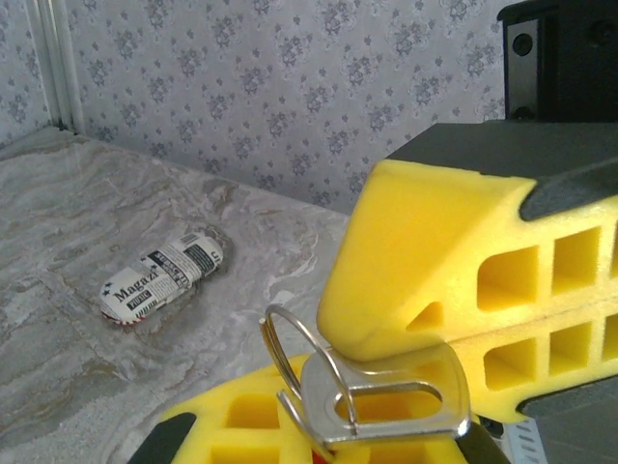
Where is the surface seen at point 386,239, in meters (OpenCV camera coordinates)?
(0.013, 0.001, 0.067)

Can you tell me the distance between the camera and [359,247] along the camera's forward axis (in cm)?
7.1

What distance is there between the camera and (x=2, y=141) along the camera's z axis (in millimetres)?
641

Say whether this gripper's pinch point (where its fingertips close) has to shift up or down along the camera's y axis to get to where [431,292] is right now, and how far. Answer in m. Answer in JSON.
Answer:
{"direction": "up", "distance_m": 0.026}

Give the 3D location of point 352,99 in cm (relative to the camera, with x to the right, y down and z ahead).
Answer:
(6.7, -22.7, 64.4)

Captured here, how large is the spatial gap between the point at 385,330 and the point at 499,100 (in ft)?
2.150

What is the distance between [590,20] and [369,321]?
8.8 cm

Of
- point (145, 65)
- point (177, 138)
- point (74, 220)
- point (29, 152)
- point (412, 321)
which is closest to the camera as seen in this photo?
point (412, 321)

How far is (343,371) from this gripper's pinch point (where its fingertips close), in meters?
0.029

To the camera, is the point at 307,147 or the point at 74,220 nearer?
the point at 74,220

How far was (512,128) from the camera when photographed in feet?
0.262

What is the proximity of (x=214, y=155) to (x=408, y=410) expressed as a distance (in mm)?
745

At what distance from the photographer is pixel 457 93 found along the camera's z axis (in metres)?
0.608

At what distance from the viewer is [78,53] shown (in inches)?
26.89

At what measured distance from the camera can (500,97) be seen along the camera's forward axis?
0.599 meters

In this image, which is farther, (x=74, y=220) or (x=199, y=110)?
(x=199, y=110)

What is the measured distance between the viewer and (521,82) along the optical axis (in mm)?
108

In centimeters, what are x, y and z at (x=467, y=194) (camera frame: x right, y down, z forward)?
(2.4, -0.6, 5.9)

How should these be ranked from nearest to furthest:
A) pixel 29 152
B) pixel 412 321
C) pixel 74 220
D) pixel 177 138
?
pixel 412 321 < pixel 74 220 < pixel 29 152 < pixel 177 138

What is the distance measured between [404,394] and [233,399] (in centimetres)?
3.1

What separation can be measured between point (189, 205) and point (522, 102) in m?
0.565

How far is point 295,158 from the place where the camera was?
0.726 metres

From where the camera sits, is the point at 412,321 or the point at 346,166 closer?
the point at 412,321

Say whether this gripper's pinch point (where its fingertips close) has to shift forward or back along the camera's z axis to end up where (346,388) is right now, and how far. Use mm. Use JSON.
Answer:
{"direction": "back", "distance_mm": 28}

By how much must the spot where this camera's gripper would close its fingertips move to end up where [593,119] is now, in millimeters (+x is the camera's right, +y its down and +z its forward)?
(70, -64, 2)

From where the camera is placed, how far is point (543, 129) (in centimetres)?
7.5

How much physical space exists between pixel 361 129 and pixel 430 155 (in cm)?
62.0
